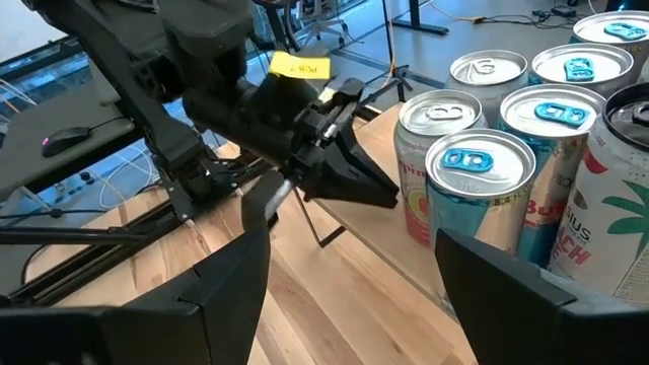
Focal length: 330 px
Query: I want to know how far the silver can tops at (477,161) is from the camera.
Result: 0.169 m.
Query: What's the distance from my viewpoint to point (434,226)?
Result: 0.187 m.
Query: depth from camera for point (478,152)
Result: 0.172 m.
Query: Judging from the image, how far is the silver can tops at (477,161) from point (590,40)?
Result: 0.140 m.
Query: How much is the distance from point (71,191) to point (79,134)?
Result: 2.111 m.
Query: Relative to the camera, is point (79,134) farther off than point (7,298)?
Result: Yes.
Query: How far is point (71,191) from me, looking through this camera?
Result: 2.500 m.
